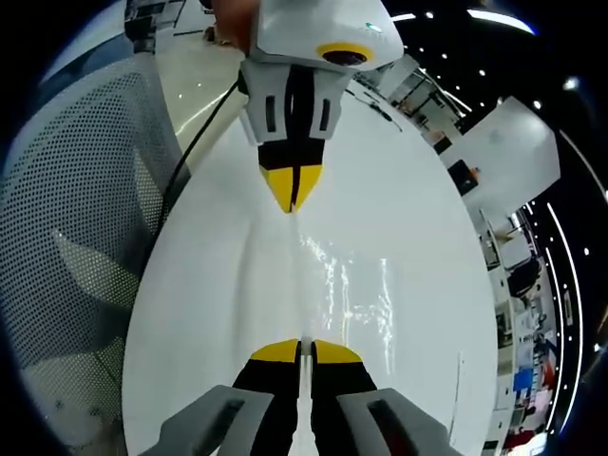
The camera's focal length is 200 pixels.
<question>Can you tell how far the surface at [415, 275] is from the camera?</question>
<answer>The surface at [415, 275] has a depth from the camera of 33.4 cm.</answer>
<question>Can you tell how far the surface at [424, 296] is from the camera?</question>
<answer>The surface at [424, 296] has a depth from the camera of 32.1 cm.</answer>
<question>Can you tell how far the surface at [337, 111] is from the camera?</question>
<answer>The surface at [337, 111] has a depth from the camera of 13.8 cm.</answer>
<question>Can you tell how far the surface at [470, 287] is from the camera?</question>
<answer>The surface at [470, 287] has a depth from the camera of 48.9 cm.</answer>
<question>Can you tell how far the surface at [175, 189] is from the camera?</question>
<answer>The surface at [175, 189] has a depth from the camera of 19.6 cm.</answer>
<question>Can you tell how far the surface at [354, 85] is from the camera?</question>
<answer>The surface at [354, 85] has a depth from the camera of 99.2 cm.</answer>
